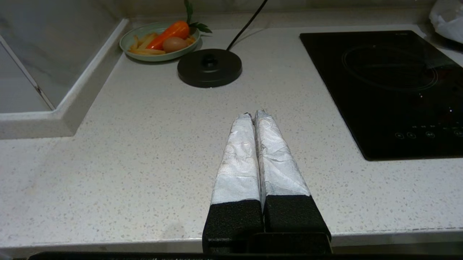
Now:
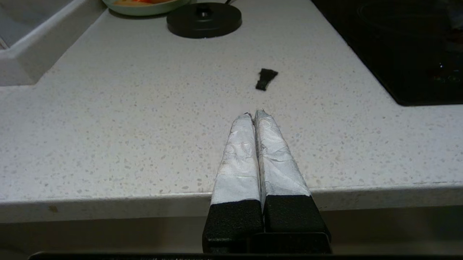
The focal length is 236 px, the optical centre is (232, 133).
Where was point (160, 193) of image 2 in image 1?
[182, 237]
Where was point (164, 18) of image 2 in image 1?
[174, 64]
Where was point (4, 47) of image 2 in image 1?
[51, 108]
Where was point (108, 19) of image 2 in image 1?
[126, 64]
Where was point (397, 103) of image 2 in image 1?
[364, 158]
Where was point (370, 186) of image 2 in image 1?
[335, 233]
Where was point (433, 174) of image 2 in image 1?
[382, 222]
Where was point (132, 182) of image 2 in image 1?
[160, 228]
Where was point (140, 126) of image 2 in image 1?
[162, 178]
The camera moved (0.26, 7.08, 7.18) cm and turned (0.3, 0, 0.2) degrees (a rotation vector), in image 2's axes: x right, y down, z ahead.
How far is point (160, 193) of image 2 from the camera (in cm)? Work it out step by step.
In image 1: (182, 237)
Lens distortion: small
Without the rotation = (182, 237) rotated by (-0.3, 0, -0.2) degrees = (182, 239)
Disparity in y = 239 - 193 = 46 px
Pixels from centre = 239 - 133 = 106 px
Depth = (focal length * move down - pixels from centre * move ahead) / disparity = (236 * 7.08 - 106 * 7.18) / 46 = (1670.88 - 761.08) / 46 = 909.8 / 46 = 19.8 cm
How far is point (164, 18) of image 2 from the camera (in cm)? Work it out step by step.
In image 1: (174, 64)
Lens distortion: small
Without the rotation = (174, 64) rotated by (-0.3, 0, -0.2) degrees = (174, 66)
Disparity in y = 66 - 18 = 48 px
Pixels from centre = 66 - 133 = -67 px
Depth = (focal length * move down - pixels from centre * move ahead) / disparity = (236 * 7.08 - (-67) * 7.18) / 48 = (1670.88 - (-481.06)) / 48 = 2151.94 / 48 = 44.8 cm
